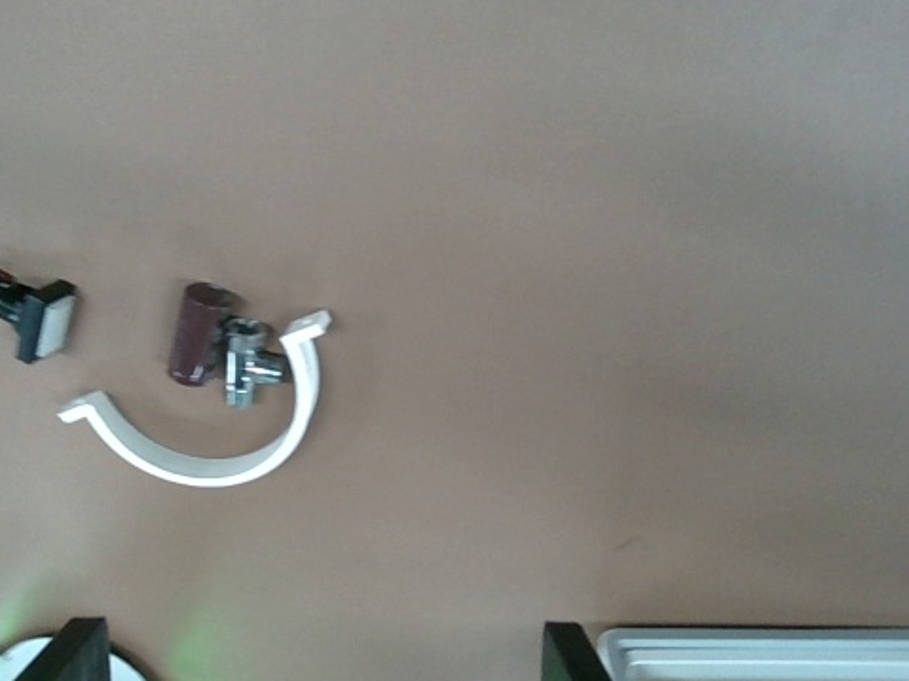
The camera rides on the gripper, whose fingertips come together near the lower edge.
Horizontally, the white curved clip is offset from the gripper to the left.
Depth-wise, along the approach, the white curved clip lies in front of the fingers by 346 mm.
